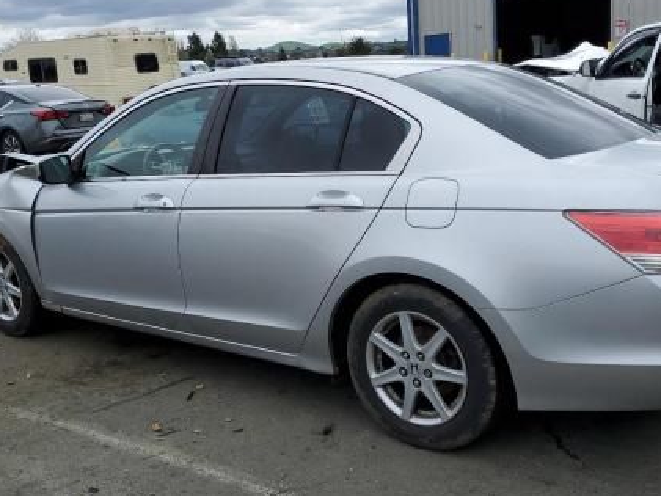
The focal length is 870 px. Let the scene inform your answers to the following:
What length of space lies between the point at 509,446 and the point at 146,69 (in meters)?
23.8

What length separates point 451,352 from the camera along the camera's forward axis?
11.2 feet

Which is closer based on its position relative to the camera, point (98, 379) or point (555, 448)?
point (555, 448)

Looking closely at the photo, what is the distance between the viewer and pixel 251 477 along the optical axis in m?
3.48

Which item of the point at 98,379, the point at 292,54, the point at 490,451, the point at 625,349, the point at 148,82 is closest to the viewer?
the point at 625,349

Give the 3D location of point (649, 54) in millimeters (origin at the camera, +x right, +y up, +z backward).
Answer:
(3413, 2076, -9268)

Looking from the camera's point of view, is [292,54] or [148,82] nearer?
[292,54]

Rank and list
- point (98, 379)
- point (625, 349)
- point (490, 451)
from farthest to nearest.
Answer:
1. point (98, 379)
2. point (490, 451)
3. point (625, 349)

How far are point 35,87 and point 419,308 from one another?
46.2 ft

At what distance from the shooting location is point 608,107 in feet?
14.1

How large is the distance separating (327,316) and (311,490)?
2.40 feet

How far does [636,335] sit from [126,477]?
2.07 meters

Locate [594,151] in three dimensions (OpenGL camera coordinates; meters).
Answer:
(1.06, 0.39, -3.48)

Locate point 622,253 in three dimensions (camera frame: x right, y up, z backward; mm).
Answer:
(997, -19, -2950)

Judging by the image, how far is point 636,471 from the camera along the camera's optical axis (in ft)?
10.9

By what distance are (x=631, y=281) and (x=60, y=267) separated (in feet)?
10.5

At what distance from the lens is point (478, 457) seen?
3487 millimetres

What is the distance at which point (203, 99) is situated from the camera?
4.30 meters

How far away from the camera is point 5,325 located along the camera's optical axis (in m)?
5.44

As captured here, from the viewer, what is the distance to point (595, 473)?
3.34 metres

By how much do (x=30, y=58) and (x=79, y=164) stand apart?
82.2ft

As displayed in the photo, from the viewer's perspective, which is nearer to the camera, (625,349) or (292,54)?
(625,349)

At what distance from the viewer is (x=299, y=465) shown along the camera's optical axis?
3562 mm
